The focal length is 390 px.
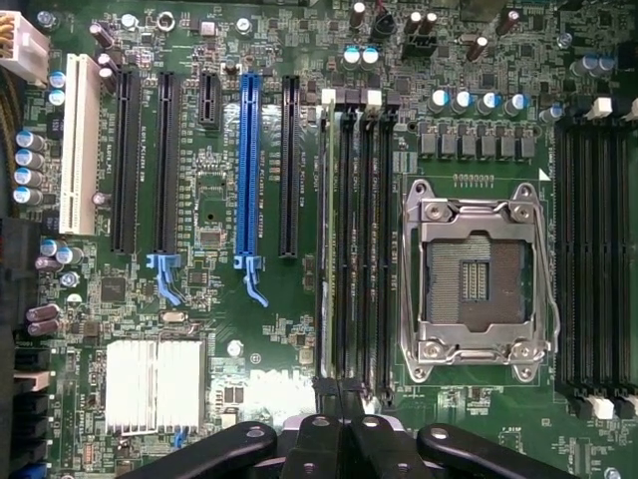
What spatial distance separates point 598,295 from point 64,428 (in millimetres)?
281

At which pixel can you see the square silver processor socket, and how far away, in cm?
(478, 273), 20.2 cm

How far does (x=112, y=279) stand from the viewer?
197 millimetres

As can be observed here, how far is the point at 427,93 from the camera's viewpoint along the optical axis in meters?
0.207

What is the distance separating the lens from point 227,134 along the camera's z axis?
0.203 metres

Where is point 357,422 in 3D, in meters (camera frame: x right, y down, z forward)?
(0.011, 0.051, 0.111)

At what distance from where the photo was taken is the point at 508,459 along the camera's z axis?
3.59 inches

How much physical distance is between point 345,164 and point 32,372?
7.35 inches

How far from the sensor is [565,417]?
203mm

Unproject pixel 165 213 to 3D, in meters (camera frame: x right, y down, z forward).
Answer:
(-0.075, -0.015, 0.194)

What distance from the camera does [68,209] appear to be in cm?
18.4

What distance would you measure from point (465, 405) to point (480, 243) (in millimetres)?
84

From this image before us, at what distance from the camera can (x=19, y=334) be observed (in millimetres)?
193

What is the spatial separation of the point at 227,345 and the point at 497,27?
0.719ft

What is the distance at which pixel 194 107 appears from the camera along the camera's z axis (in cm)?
20.3
